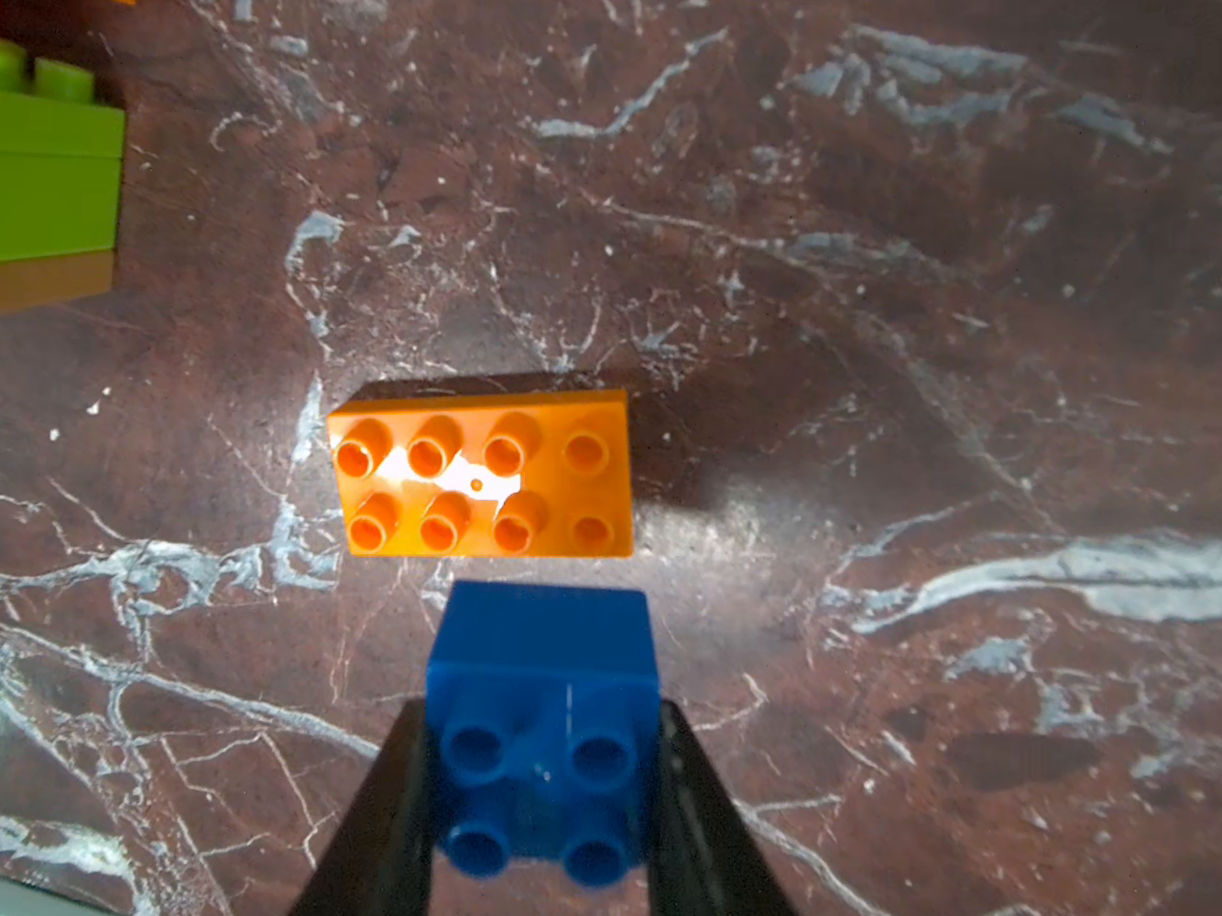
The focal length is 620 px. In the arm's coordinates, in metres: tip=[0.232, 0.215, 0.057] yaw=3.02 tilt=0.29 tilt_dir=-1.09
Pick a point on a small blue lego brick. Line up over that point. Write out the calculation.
Small blue lego brick: at (543, 675)
Going straight down, the gripper lands at: (539, 730)
Offset right in the picture ≈ 0.002 m
Offset up in the picture ≈ 0.016 m
Picture right, in the arm's axes = (cos(yaw), sin(yaw)) = (cos(3.02), sin(3.02)) = (-0.993, 0.121)
Picture up, in the arm's axes = (-sin(yaw), cos(yaw)) = (-0.121, -0.993)
Move = offset right × picture right + offset up × picture up = 0.002 × (-0.993, 0.121) + 0.016 × (-0.121, -0.993) = (-0.004, -0.016) m
Goal = tip + move = (0.232, 0.215) + (-0.004, -0.016) = (0.228, 0.199) m
Length of the move = √((-0.004)² + (-0.016)²) = 0.016 m
Lined up before moving (within 0.02 m)? 0.016 < 0.02, so yes
